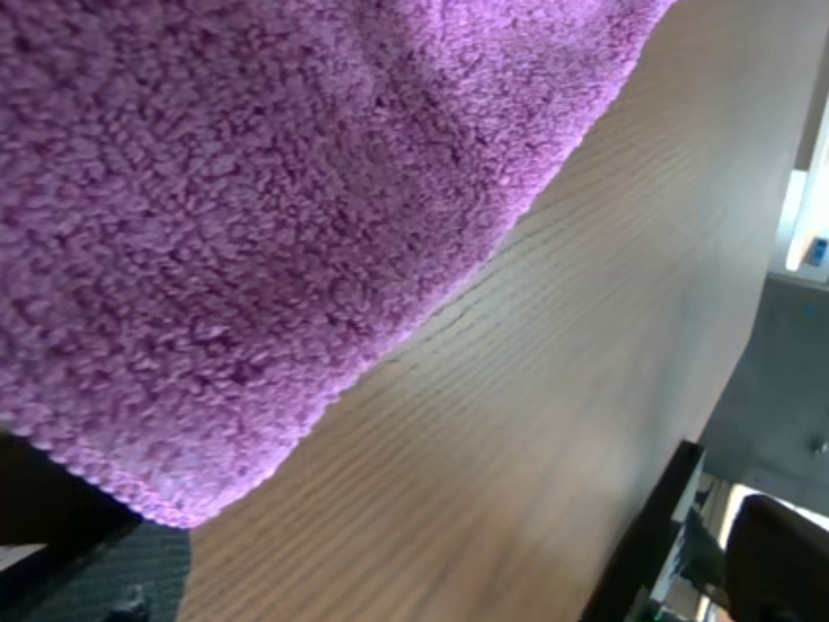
1. What's the approach-axis offset to the purple cloth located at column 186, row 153 from the fingertips, in centimeters?
~1.2 cm
2. Before grasping the purple cloth, what lateral and vertical alignment move is needed, in centimeters?
left by 3.3 cm, up by 5.3 cm
